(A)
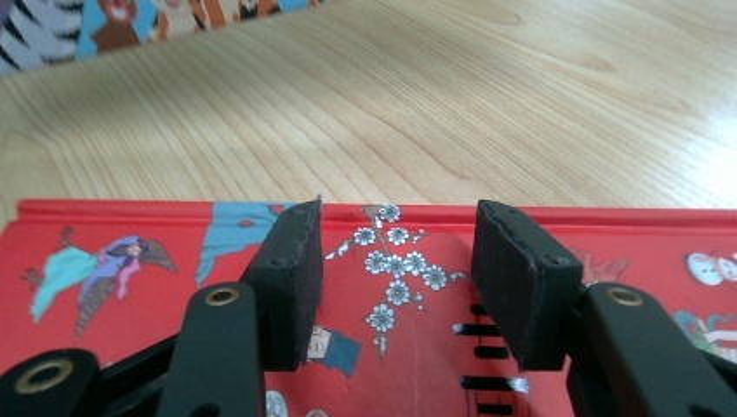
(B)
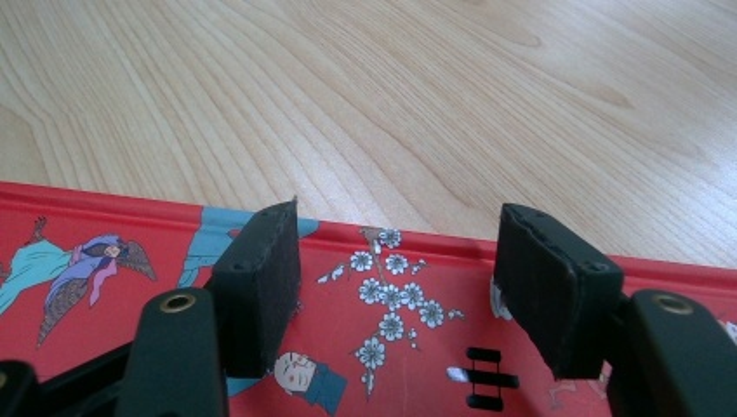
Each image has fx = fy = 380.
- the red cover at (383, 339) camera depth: 3.9 in
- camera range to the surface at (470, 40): 7.3 in
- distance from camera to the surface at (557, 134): 6.1 in
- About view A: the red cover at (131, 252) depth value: 4.6 in
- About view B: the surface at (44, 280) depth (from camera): 4.1 in
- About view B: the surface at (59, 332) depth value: 3.8 in
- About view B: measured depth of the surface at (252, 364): 2.6 in
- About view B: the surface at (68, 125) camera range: 5.8 in
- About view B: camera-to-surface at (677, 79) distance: 6.9 in
